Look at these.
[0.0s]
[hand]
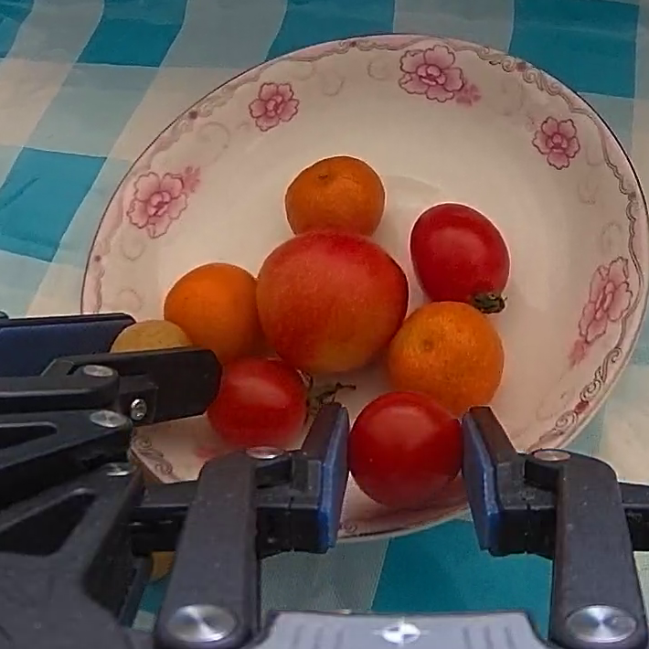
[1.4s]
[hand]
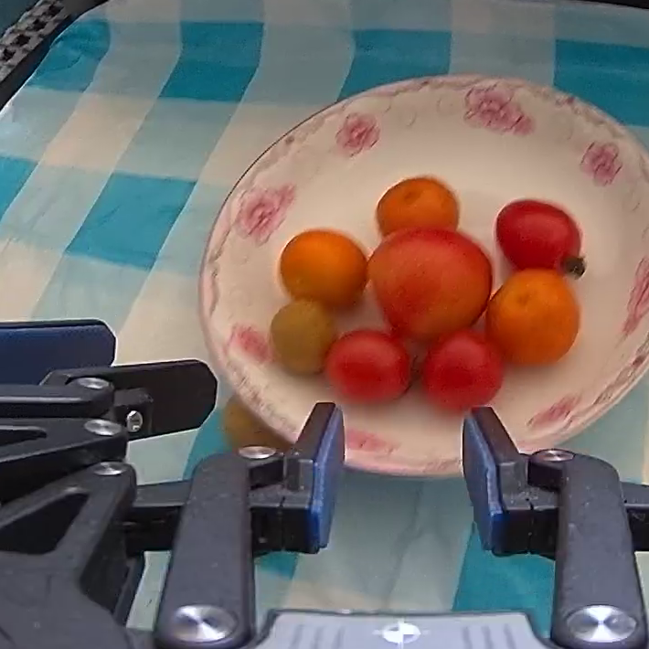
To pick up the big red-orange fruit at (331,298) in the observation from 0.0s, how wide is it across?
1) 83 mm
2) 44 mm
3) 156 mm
2
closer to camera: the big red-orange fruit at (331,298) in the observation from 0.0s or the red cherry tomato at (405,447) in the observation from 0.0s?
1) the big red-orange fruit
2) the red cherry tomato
2
